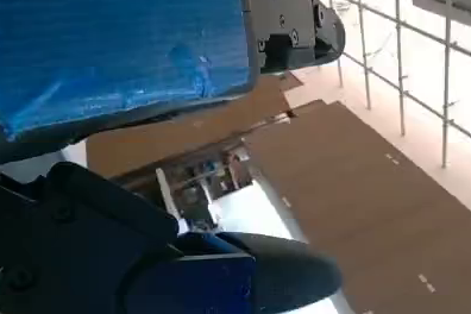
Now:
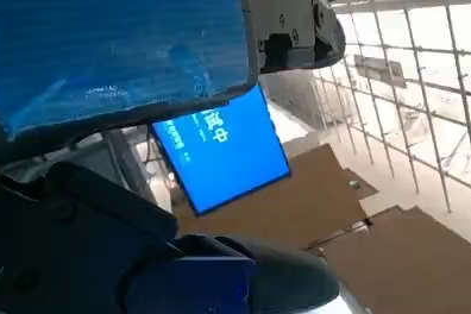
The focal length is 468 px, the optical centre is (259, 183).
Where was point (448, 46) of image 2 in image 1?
out of view
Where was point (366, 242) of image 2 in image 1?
[288, 133]
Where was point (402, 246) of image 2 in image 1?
[322, 140]
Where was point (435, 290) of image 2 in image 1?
[349, 183]
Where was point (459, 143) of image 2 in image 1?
[386, 39]
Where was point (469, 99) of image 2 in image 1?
out of view
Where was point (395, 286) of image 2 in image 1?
[312, 177]
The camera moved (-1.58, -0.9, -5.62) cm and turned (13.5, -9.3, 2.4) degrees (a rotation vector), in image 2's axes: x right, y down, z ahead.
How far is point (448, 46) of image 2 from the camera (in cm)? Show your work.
Same point in image 1: out of view, so can't triangulate
Depth ≈ 361.6 cm
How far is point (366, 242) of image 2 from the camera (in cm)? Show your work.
Same point in image 1: (288, 133)
Lens distortion: small
Without the rotation = (288, 133) rotated by (-13.5, 9.3, -2.4) degrees = (366, 241)
Parallax in y = 241 - 242 = -1 px, too small to triangulate
Depth ≈ 374.7 cm
